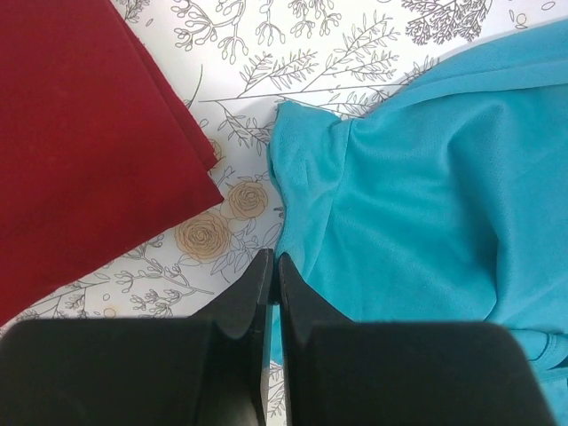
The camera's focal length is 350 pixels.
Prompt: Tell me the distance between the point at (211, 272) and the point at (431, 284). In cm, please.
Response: The distance is about 15 centimeters.

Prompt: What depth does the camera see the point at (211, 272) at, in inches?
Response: Looks like 10 inches.

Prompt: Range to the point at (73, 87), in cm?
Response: About 18 centimeters.

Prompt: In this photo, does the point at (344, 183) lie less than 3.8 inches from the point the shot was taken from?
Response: no

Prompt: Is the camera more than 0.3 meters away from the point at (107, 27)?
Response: no

